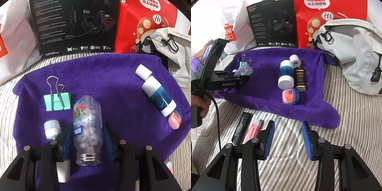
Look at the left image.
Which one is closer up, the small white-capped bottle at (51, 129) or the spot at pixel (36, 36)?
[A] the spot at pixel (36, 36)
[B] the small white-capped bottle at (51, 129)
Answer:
B
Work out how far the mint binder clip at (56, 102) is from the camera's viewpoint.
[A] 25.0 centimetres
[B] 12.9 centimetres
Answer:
B
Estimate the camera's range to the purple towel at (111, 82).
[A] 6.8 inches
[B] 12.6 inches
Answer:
A
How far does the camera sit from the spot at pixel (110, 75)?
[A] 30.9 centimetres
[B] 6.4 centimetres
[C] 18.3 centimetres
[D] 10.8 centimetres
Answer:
C
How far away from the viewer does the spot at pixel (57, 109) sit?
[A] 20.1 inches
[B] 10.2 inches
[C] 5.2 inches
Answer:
C
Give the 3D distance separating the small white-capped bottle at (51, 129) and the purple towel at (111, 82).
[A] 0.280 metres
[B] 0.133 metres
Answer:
B
